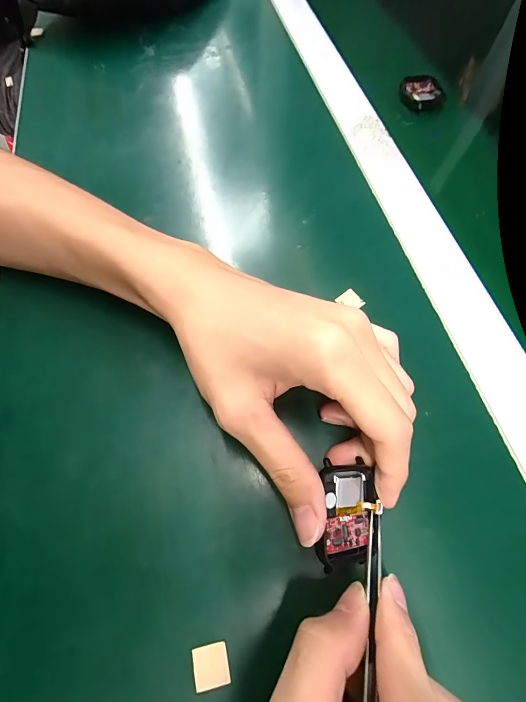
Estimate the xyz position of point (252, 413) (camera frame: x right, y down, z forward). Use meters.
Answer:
(-0.005, 0.029, 0.150)

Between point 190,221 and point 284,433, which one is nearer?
point 284,433

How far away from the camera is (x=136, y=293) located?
0.187m

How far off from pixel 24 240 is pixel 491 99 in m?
0.863

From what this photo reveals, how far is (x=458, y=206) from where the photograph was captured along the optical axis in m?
0.870

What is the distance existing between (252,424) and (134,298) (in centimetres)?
10.6

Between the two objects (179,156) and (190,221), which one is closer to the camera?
(190,221)

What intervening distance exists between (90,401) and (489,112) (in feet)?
2.962

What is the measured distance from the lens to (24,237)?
0.201 m

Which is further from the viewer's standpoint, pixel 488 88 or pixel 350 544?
pixel 488 88

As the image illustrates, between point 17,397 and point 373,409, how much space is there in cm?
21.7

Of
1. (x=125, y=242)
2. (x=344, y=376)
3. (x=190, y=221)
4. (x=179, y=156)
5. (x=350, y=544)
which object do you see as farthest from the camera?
(x=179, y=156)

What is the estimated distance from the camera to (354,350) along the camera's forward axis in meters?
0.134

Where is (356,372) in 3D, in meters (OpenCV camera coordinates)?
(0.039, 0.009, 0.135)

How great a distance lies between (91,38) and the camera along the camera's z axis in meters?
0.380

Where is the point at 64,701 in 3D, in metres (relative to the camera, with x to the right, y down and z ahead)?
(-0.089, 0.156, 0.147)

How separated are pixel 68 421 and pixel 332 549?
170 mm

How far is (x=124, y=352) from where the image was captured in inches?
8.62

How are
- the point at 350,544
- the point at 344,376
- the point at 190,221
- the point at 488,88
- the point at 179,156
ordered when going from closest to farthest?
the point at 344,376 → the point at 350,544 → the point at 190,221 → the point at 179,156 → the point at 488,88

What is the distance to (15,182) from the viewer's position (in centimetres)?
20.3

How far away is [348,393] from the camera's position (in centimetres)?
13.8

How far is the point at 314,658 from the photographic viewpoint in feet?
0.385

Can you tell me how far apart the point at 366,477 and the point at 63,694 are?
0.170 m
